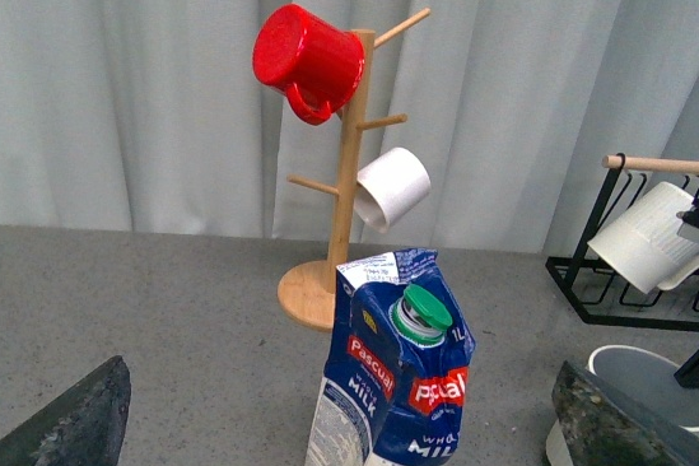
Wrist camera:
How far should the jaws open to grab the red mug located at (312, 61) in centimetres? Leave out the unit.
Answer:
9.0
Range to the red mug located at (312, 61) in centimetres? Leave out the unit.
Answer:
39.7
